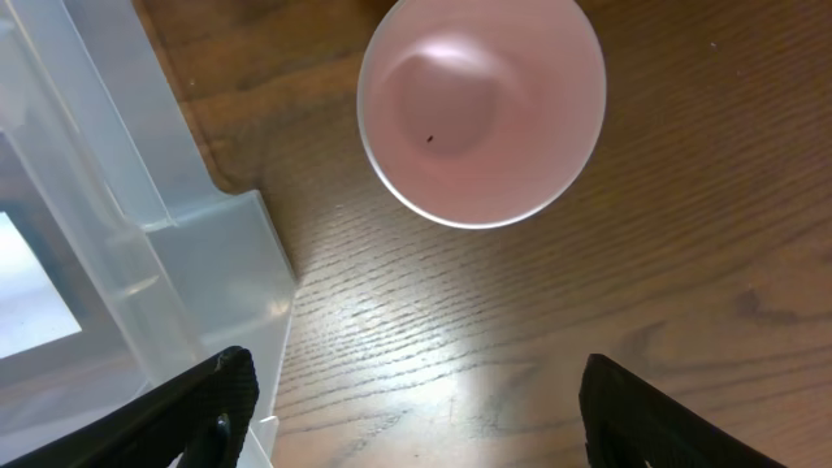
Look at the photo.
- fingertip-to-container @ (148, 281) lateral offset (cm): left 14.2
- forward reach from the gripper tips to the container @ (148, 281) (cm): 12.0
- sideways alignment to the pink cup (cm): right 3.4
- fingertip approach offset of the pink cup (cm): 14.6
